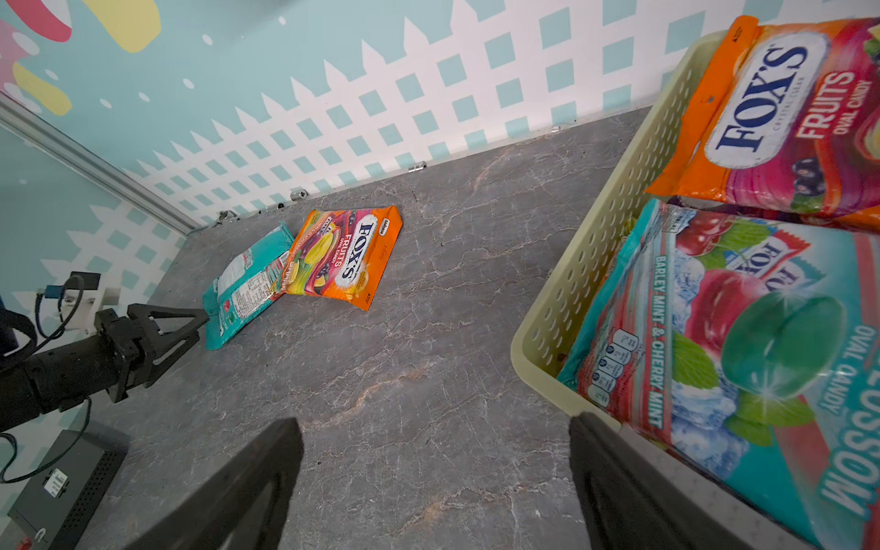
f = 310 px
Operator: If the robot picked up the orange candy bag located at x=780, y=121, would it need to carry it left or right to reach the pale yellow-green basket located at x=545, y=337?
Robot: left
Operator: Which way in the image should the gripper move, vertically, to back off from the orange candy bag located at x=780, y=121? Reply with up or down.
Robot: down
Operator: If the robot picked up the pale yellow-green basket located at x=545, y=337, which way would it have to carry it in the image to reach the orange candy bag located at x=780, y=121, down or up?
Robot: up
